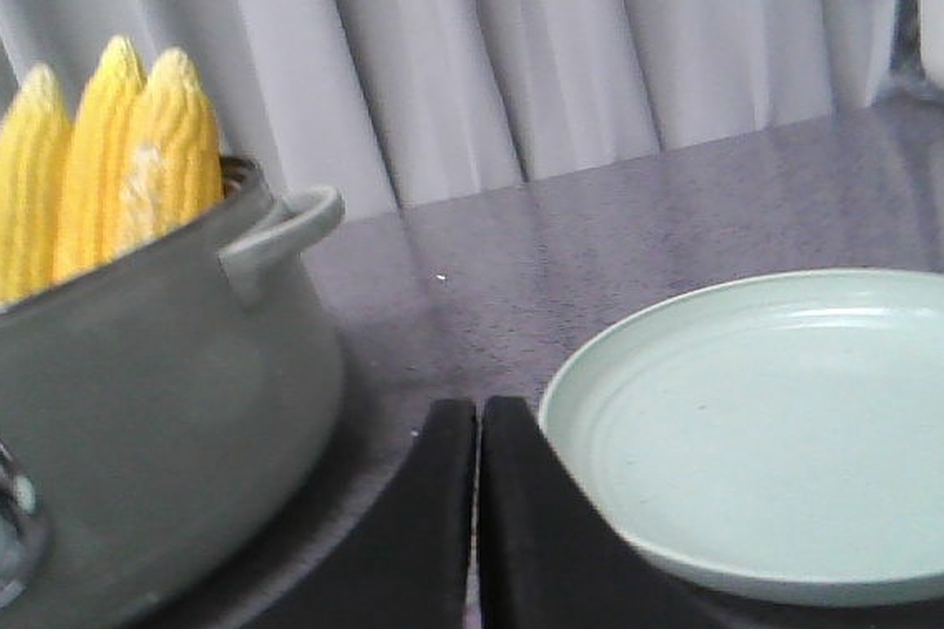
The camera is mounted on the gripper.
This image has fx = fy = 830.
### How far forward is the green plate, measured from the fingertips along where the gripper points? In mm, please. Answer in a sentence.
I'd say 166 mm.

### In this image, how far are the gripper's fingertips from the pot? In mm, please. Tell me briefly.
Roughly 206 mm.

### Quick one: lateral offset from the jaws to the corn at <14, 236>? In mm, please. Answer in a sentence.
It's 225 mm left.

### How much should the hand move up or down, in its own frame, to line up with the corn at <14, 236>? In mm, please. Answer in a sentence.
Move the gripper 68 mm down.

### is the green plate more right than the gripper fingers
yes

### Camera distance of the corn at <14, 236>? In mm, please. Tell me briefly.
410 mm or so.

